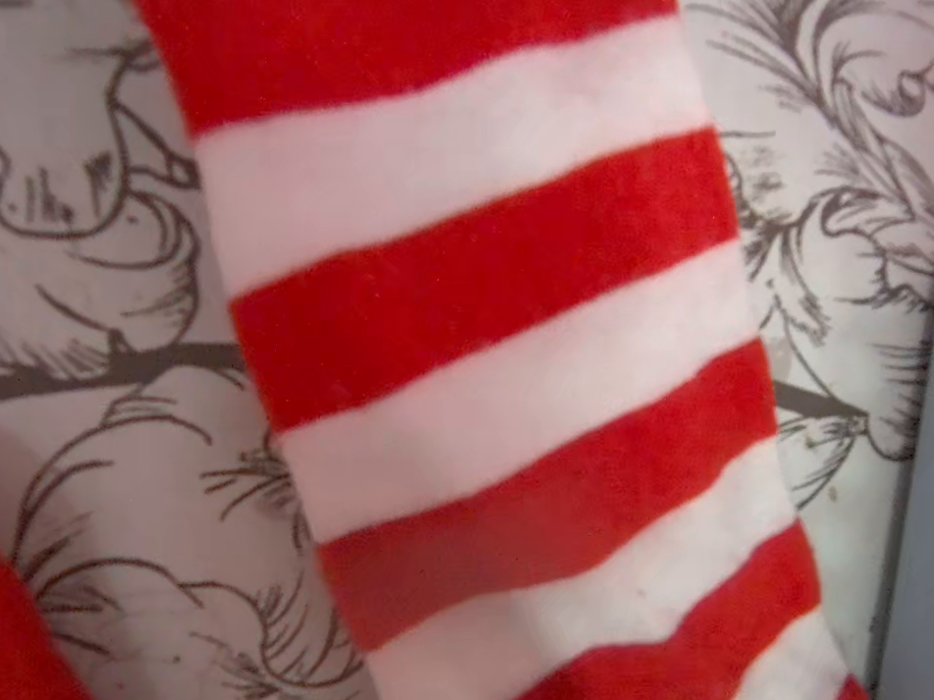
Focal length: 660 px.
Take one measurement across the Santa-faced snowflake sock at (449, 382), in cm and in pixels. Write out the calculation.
Physical span ≈ 6.9 cm
Endpoints: (279, 440), (742, 283)
Apparent span = sqrt((742 - 279)^2 + (440 - 283)^2) = 489 px
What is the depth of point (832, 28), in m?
0.11
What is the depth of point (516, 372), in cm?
8.5
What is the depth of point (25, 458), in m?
0.08
